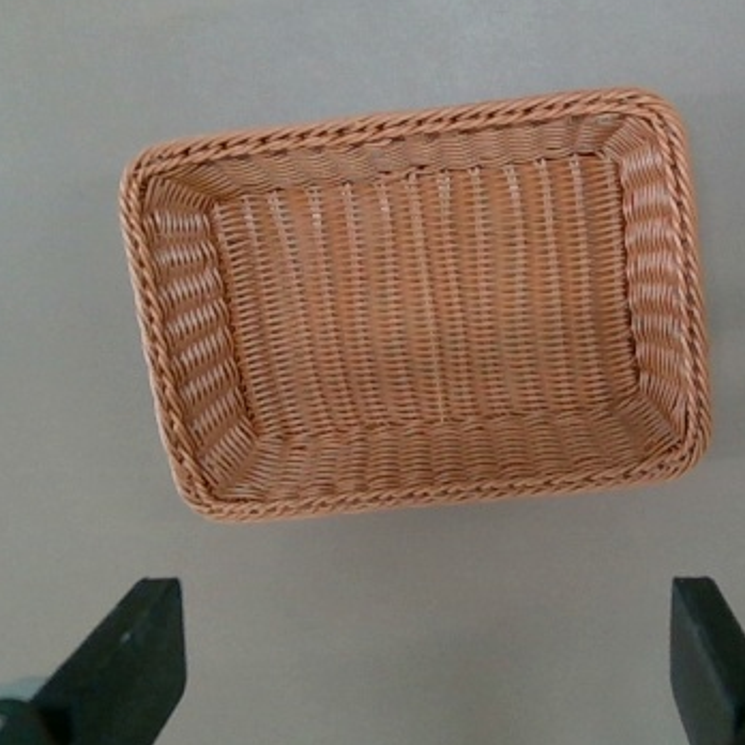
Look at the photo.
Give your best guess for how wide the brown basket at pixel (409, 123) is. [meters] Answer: about 0.241 m
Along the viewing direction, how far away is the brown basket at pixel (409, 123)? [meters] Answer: about 0.491 m
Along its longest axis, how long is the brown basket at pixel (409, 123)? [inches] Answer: about 13.6 in
